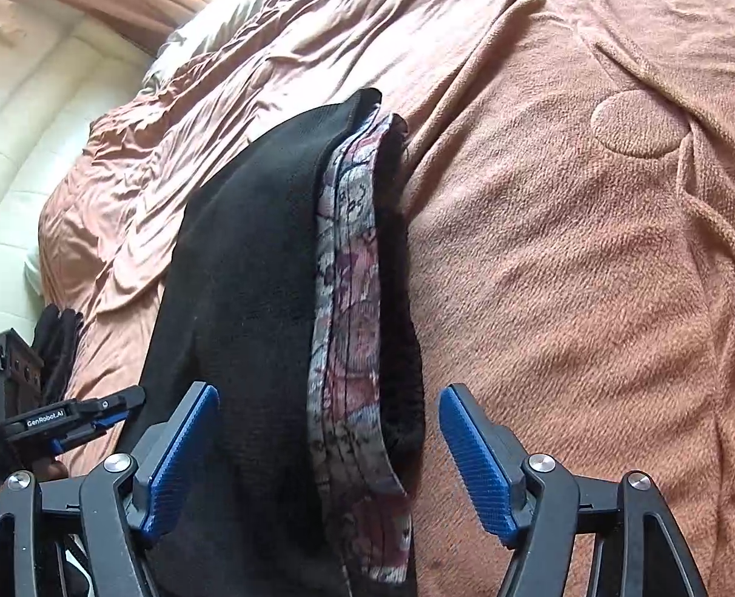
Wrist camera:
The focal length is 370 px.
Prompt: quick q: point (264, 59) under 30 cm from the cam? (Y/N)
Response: N

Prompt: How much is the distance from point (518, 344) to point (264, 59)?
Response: 62.6 cm

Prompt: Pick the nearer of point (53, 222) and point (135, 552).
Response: point (135, 552)

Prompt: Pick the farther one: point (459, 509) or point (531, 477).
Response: point (459, 509)

